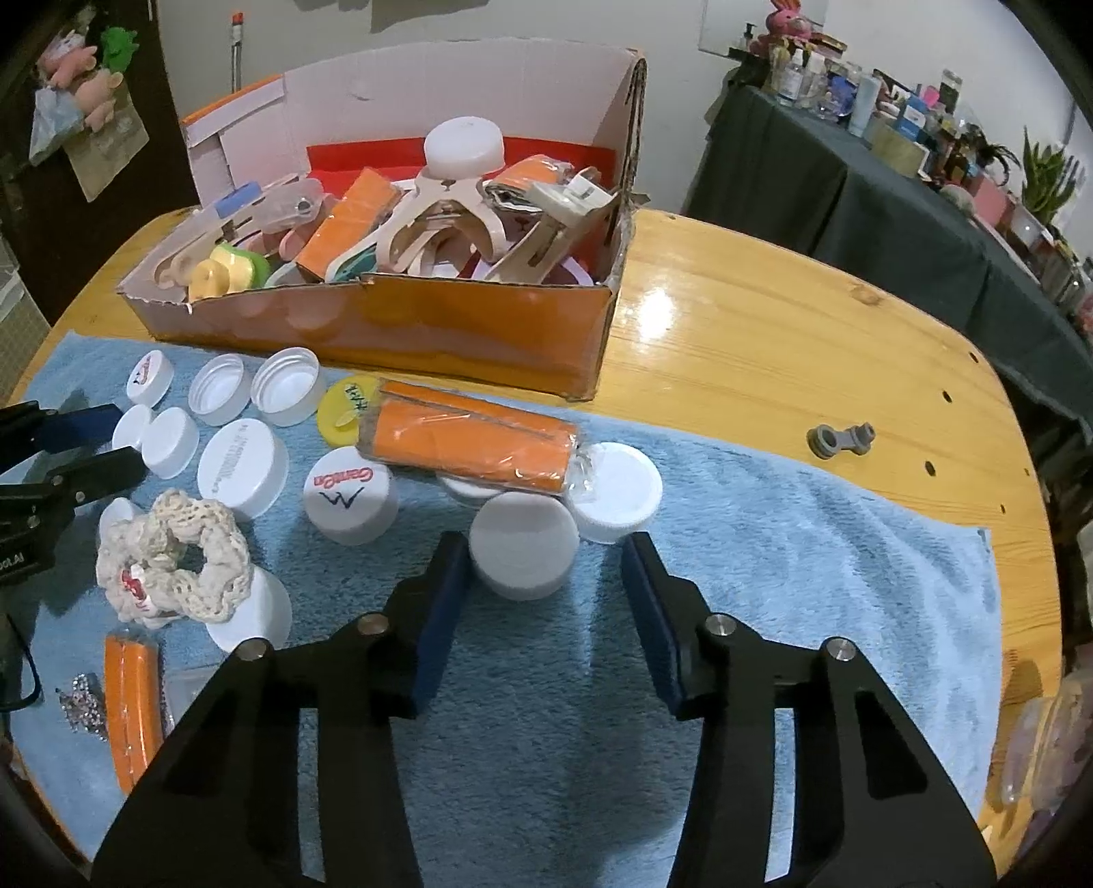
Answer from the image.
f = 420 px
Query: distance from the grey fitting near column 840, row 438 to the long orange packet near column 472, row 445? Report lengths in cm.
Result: I'd say 15.5 centimeters.
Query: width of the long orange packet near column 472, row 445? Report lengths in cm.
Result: Looks like 2.5 centimeters.
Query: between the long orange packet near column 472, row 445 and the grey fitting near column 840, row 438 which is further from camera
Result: It would be the grey fitting.
